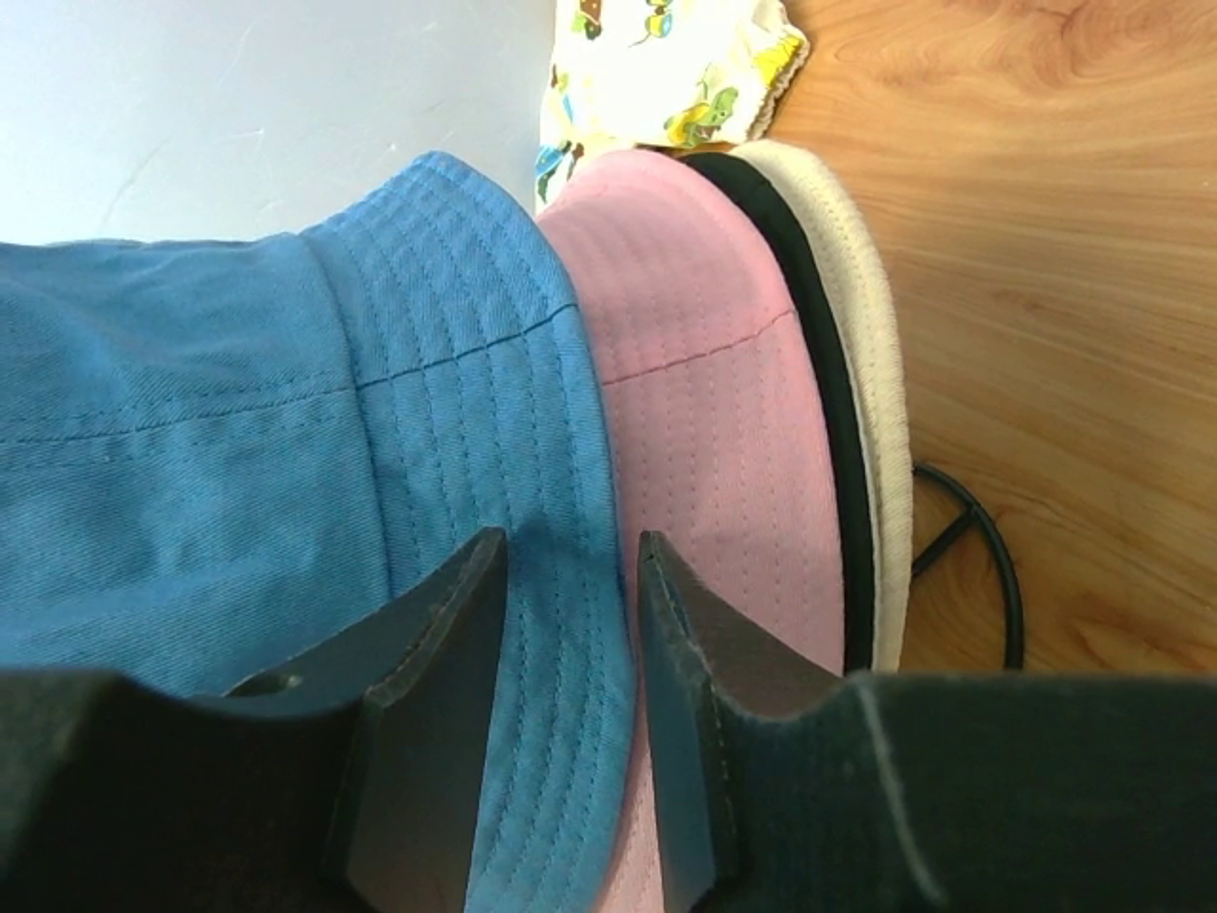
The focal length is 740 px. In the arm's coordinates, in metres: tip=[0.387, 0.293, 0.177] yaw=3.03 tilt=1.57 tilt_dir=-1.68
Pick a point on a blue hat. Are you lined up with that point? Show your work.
Blue hat: at (255, 436)
Where the gripper would land, going straight down: (570, 548)
Offset right in the picture ≈ -0.016 m
Offset up in the picture ≈ 0.014 m
Picture right, in the arm's axes = (cos(yaw), sin(yaw)) = (cos(3.03), sin(3.03)) = (-0.994, 0.111)
Picture up, in the arm's axes = (-sin(yaw), cos(yaw)) = (-0.111, -0.994)
Move = offset right × picture right + offset up × picture up = -0.016 × (-0.994, 0.111) + 0.014 × (-0.111, -0.994) = (0.014, -0.016) m
Target = tip + move = (0.387, 0.293) + (0.014, -0.016) = (0.401, 0.277) m
Distance to move = √(0.014² + (-0.016)²) = 0.021 m
Lined up (within 0.02 m)? 0.021 ≥ 0.02, so no
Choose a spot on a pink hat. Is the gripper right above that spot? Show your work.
Pink hat: at (704, 366)
Where the gripper would land, going straight down: (570, 548)
Offset right in the picture ≈ 0.026 m
Offset up in the picture ≈ 0.039 m
Picture right, in the arm's axes = (cos(yaw), sin(yaw)) = (cos(3.03), sin(3.03)) = (-0.994, 0.111)
Picture up, in the arm's axes = (-sin(yaw), cos(yaw)) = (-0.111, -0.994)
Move = offset right × picture right + offset up × picture up = 0.026 × (-0.994, 0.111) + 0.039 × (-0.111, -0.994) = (-0.030, -0.036) m
Target = tip + move = (0.387, 0.293) + (-0.030, -0.036) = (0.357, 0.257) m
Distance to move = √((-0.030)² + (-0.036)²) = 0.047 m
Lined up (within 0.02 m)? 0.047 ≥ 0.02, so no
